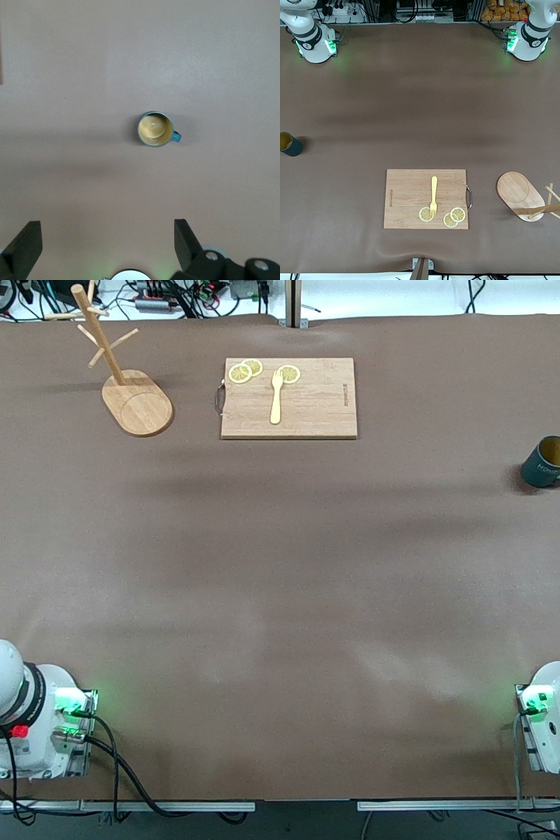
<question>I'm wondering how far the teal mug at [156, 128] is from the spot at pixel [208, 161].</question>
<answer>6.7 inches</answer>
<question>What is the distance between the camera and the teal mug at [156, 128]?</question>
<answer>24.3 inches</answer>
<question>Say whether the spot at pixel [208, 161] is located less than 10 inches from the camera that shot this.</question>
<answer>No</answer>
<question>the camera and the spot at pixel [172, 229] less than 20 inches apart?</question>
<answer>No</answer>
<question>Estimate depth: the spot at pixel [50, 235].</question>
<answer>26.6 inches</answer>
<question>Estimate depth: the spot at pixel [225, 219].</question>
<answer>26.3 inches</answer>
